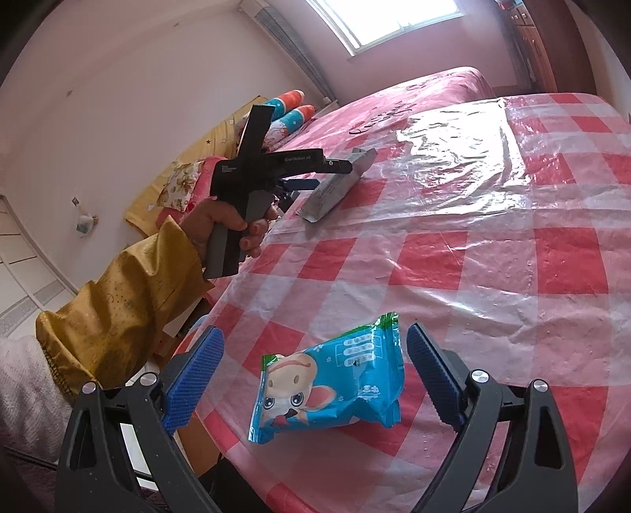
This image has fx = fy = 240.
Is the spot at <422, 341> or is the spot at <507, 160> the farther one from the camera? spot at <507, 160>
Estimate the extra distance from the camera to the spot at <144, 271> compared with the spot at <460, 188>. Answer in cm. 4.4
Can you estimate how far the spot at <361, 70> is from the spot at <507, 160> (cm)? 283.1
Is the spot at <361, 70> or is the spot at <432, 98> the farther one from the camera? spot at <361, 70>
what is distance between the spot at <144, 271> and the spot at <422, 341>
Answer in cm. 30.1
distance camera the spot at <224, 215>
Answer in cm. 26.1
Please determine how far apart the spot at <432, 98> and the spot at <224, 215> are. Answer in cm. 90.5
